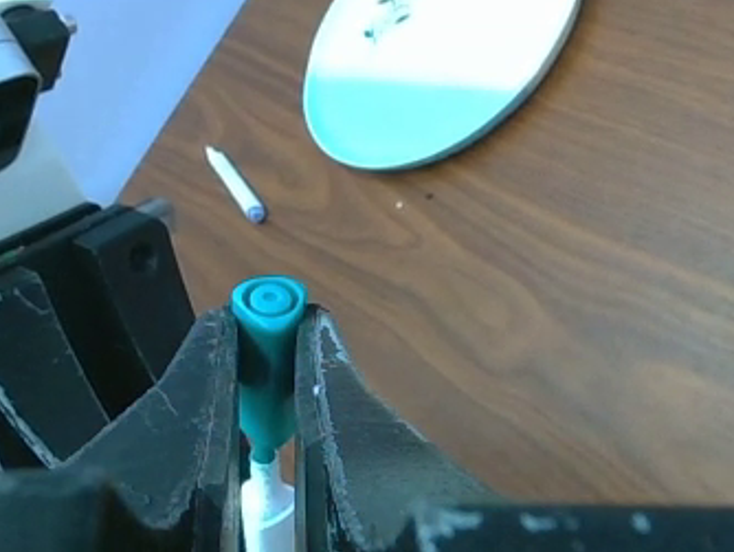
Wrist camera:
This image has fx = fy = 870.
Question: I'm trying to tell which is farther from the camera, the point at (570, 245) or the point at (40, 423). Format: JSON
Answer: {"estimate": "point at (570, 245)"}

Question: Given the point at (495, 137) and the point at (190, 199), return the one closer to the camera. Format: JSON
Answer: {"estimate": "point at (495, 137)"}

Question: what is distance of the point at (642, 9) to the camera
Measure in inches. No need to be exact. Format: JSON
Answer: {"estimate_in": 18}

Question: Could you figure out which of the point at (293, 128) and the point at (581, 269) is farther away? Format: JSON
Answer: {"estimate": "point at (293, 128)"}

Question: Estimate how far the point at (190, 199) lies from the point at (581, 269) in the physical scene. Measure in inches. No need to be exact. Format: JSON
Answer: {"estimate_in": 14}

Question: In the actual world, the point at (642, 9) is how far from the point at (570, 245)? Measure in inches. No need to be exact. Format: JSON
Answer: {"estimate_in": 5}

